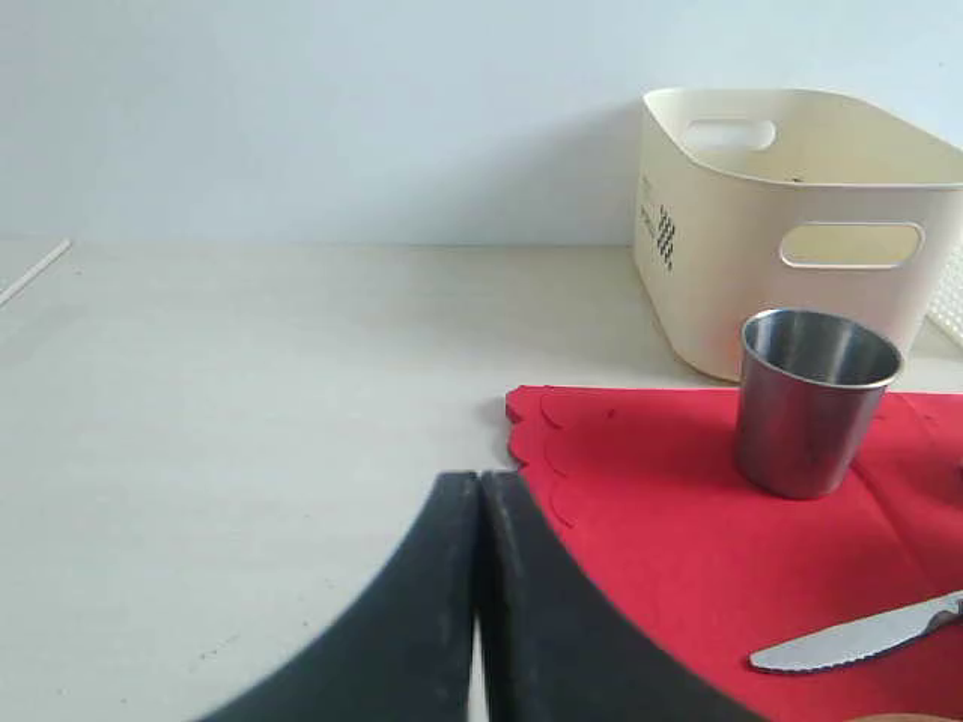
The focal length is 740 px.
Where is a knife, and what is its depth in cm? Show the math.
Pixel: (858, 637)
Endpoints: (853, 622), (865, 661)
Apparent size = sqrt((865 - 853)**2 + (661 - 622)**2) = 41 px
Real size ~ 1.7 cm
Distance = focal length * real size / apparent size = 740 * 1.7 / 41 = 30.7 cm
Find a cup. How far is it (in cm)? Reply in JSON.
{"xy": [810, 400], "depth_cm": 35.9}
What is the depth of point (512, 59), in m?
0.619
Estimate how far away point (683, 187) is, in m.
0.478
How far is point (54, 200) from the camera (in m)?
0.684
